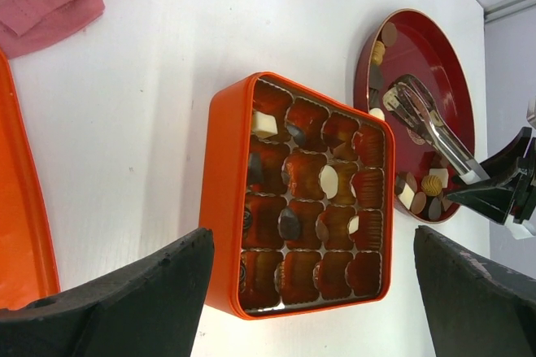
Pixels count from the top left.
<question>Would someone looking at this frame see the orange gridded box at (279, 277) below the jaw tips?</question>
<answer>Yes</answer>
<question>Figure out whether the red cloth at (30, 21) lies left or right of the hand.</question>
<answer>Left</answer>
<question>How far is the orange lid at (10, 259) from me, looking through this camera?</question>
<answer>About 20 centimetres</answer>
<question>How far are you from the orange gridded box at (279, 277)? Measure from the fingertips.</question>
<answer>About 14 centimetres</answer>
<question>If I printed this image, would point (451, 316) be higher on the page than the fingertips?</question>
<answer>No</answer>
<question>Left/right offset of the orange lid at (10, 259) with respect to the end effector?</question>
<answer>Left 17 centimetres</answer>
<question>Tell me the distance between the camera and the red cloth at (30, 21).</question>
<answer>About 20 centimetres</answer>
